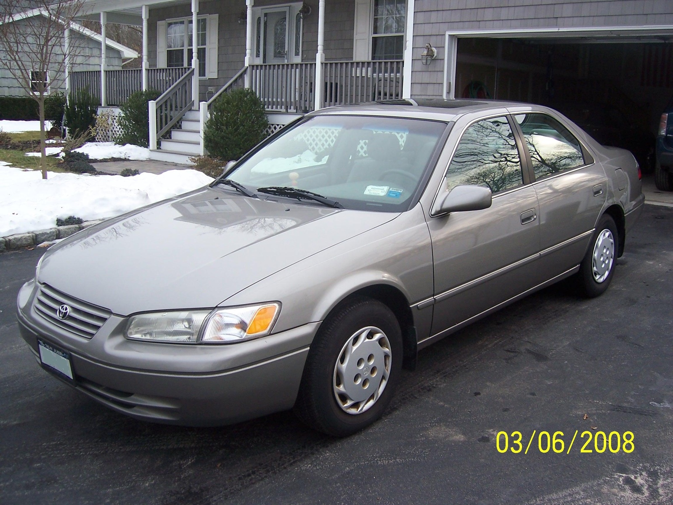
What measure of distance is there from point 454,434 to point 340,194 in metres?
1.47

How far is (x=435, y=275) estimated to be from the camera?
354cm

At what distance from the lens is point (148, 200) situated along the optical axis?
338 inches

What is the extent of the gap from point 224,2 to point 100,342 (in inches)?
608

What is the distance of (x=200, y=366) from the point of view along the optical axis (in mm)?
2617

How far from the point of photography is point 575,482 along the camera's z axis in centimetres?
288

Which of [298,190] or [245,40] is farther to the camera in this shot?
[245,40]

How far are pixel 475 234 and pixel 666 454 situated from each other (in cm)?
151

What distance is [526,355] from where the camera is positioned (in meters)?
4.27

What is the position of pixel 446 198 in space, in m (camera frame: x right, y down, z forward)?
(0.61, -0.30, 3.56)

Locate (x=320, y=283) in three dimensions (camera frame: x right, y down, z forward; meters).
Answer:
(-0.07, 0.14, 2.93)

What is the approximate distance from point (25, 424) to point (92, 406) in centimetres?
34

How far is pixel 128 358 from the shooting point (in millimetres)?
2686

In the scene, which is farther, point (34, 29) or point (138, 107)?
point (138, 107)

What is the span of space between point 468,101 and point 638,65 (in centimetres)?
1770

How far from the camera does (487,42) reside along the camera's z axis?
1369 centimetres

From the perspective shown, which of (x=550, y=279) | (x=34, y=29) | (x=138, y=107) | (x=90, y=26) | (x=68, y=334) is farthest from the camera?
(x=90, y=26)

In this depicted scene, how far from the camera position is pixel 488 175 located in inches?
161

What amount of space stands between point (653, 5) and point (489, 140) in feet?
21.4

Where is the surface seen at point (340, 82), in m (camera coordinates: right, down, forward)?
(0.08, -3.38, 12.75)

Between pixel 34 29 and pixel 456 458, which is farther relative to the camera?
pixel 34 29

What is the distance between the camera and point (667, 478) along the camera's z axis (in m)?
2.90

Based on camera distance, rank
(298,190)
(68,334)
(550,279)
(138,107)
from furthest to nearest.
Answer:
1. (138,107)
2. (550,279)
3. (298,190)
4. (68,334)
